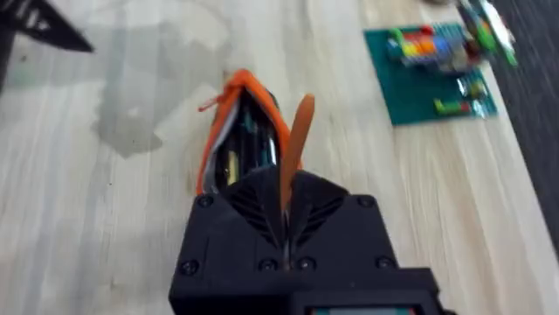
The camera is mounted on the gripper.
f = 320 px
- Is point (x=279, y=97) nearer to the camera than point (x=533, y=125), or the other way round?
[A] point (x=279, y=97)
[B] point (x=533, y=125)
- [A] point (x=279, y=97)
- quick q: point (x=93, y=234) farther from cam than point (x=172, y=43)?
[A] No
[B] Yes
- [A] No
- Which of the two, point (x=458, y=80) or point (x=129, y=261), is further from the camera?
[A] point (x=458, y=80)
[B] point (x=129, y=261)
- [A] point (x=458, y=80)
